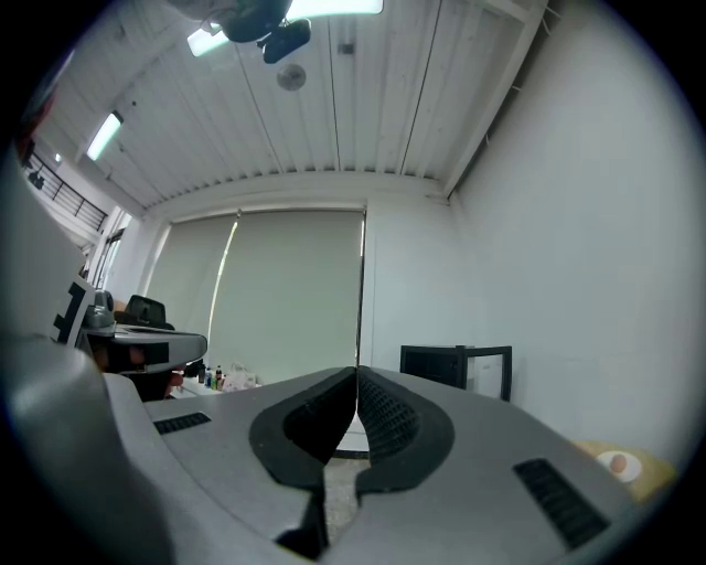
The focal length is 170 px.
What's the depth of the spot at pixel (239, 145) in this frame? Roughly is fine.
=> Approximately 1.4m.
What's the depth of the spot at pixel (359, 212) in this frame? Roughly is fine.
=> Approximately 2.0m.
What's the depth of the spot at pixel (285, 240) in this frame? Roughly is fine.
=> Approximately 1.8m.
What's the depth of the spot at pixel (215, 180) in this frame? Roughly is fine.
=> Approximately 1.8m.
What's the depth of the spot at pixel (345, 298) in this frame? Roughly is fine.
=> Approximately 1.7m.
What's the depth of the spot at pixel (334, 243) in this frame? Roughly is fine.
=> Approximately 1.8m.
